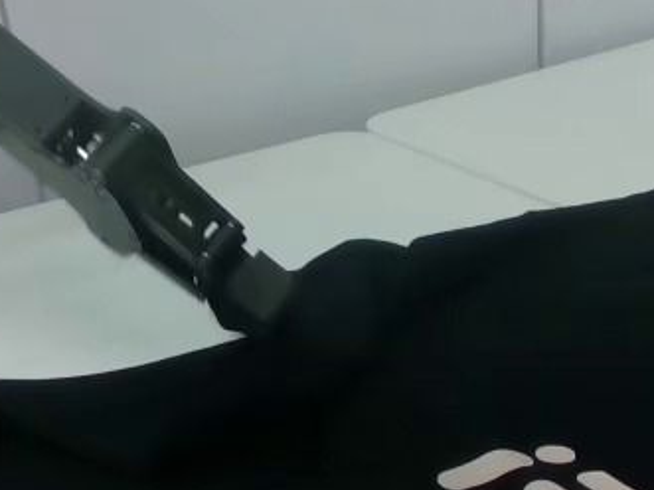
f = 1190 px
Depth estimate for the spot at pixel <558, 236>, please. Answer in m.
0.602 metres
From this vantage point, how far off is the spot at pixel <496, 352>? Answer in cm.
49.8 centimetres
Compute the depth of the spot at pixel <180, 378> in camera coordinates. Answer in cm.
49.2 centimetres
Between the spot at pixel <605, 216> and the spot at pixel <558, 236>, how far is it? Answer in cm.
3.6 centimetres
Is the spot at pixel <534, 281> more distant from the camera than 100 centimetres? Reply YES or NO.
NO
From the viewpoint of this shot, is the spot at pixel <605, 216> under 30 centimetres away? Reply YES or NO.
NO
